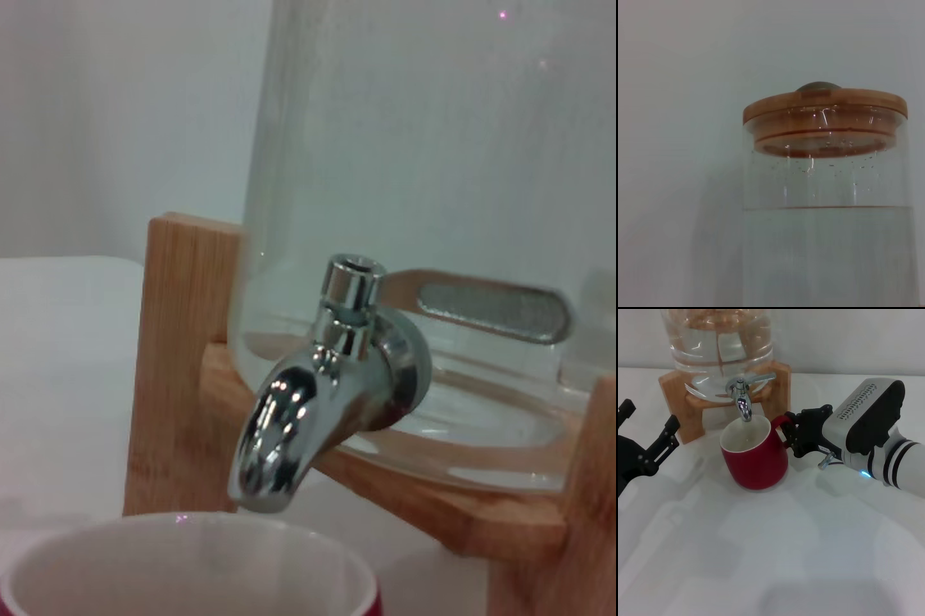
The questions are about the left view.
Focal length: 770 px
Q: Judging from the image, how far is the spot at <608, 230> from the faucet at <322, 379>? Use cm.
A: 8.8 cm or so.
Q: How far off is the faucet at <322, 379> from whoever took this picture? Use cm.
A: I'd say 17.8 cm.
Q: Depth estimate for the spot at <525, 72>, please. Use cm.
A: About 18.8 cm from the camera.
Q: Where along the depth axis is the spot at <211, 454>, counting from the camera? Use cm.
A: Looks like 29.6 cm.
Q: What's the range from the camera to the spot at <528, 103>? Use cm.
A: About 19.0 cm.
Q: what depth is the spot at <340, 149> at
Use cm.
A: I'd say 20.4 cm.
